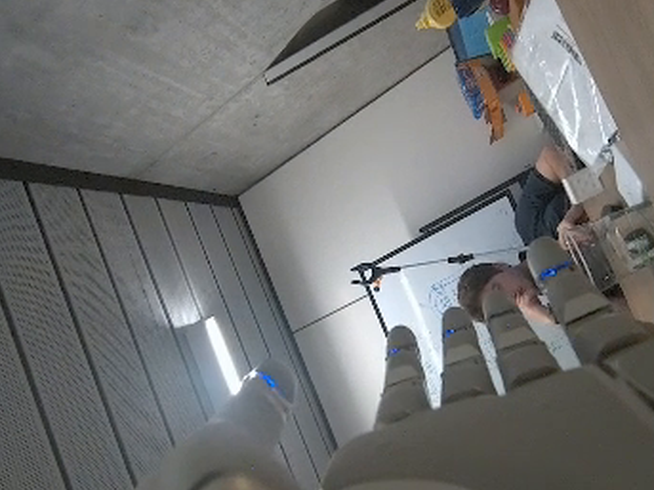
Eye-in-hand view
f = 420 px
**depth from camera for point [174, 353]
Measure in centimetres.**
Close to 179.8 cm.

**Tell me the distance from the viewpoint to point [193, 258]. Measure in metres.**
That's 2.151 m.

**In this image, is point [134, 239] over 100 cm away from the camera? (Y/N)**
Y

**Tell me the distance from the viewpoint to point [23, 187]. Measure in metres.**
The depth is 1.574 m.

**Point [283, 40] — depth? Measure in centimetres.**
Maybe 167.7 cm.

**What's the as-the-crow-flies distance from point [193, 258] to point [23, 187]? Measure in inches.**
Estimated: 29.3 in.

